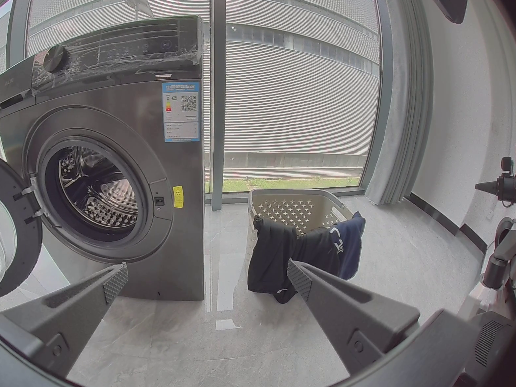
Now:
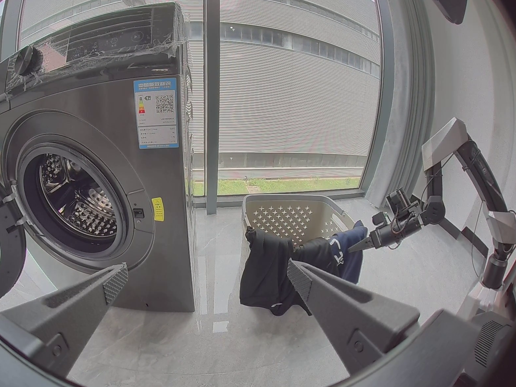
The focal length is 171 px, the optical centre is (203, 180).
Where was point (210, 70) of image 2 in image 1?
[217, 71]
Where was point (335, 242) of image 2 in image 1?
[335, 230]
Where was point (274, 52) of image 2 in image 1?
[275, 52]
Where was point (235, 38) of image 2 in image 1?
[236, 38]
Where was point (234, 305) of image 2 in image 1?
[240, 294]
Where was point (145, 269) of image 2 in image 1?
[161, 256]
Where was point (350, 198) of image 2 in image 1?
[351, 196]
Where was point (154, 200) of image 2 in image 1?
[175, 189]
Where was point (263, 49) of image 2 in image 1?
[263, 49]
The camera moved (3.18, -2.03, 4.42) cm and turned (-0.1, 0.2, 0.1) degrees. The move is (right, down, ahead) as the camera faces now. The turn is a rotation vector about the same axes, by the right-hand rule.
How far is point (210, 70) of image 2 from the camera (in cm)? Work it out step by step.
Match in image 1: (217, 71)
Lens distortion: too large to triangulate
Depth by eye ≈ 76.8 cm
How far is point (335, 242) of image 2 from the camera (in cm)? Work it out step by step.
Match in image 1: (335, 230)
Lens distortion: too large to triangulate
Depth by eye ≈ 39.6 cm
